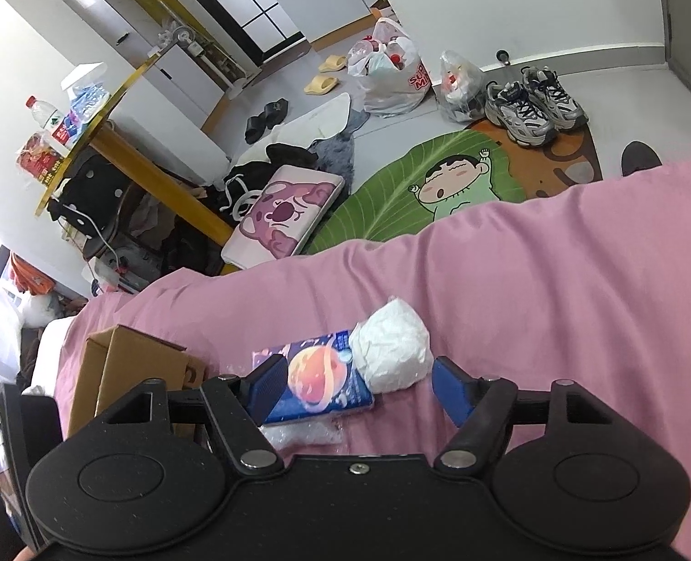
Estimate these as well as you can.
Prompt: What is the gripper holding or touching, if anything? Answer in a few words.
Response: Nothing that can be seen; it is open

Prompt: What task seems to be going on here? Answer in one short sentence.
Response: The gripper seems to be about to pick up or tidy items lying on a pink bed cover.

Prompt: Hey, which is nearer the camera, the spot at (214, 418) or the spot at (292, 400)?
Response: The spot at (214, 418).

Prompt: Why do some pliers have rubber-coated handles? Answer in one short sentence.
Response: The rubber coating gives a more comfortable and less slippery grip.

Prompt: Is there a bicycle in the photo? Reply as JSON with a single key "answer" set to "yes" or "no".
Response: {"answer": "no"}

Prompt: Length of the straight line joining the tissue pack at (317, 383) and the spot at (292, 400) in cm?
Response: About 1.8 cm.

